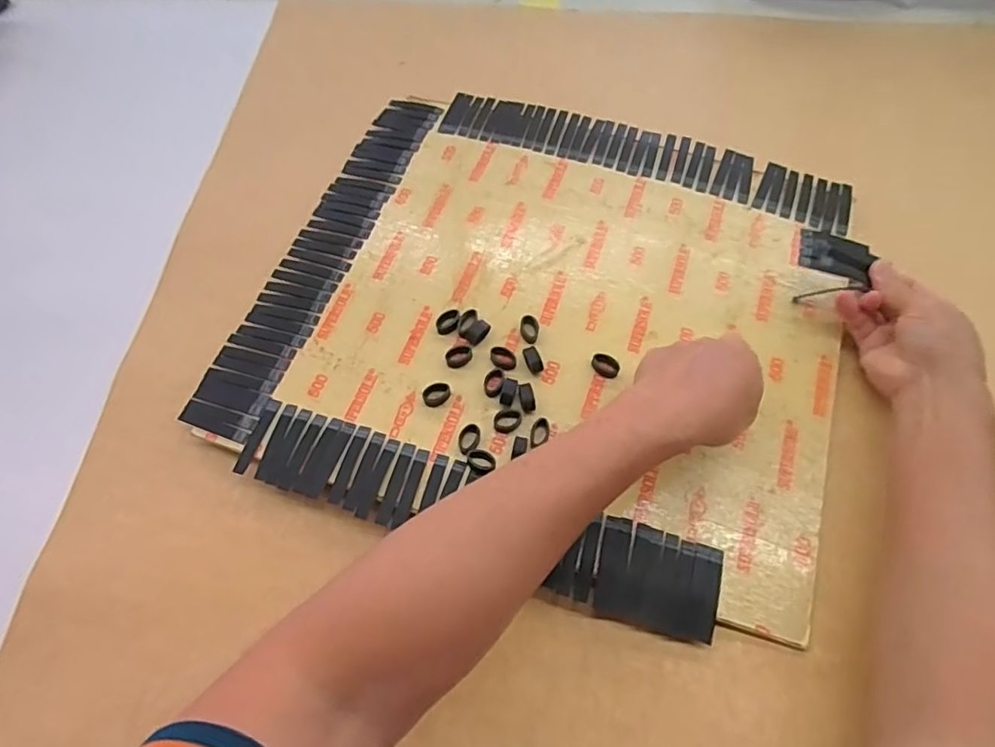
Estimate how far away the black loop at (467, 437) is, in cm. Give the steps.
Edges: (467, 424), (467, 454)
Real span ≈ 2.1 cm
Span in pixels = 454 - 424 = 30 px
Focal length ≈ 580 px
Depth = focal length × real span / span in pixels = 580 × 2.1 / 30 = 40.6 cm
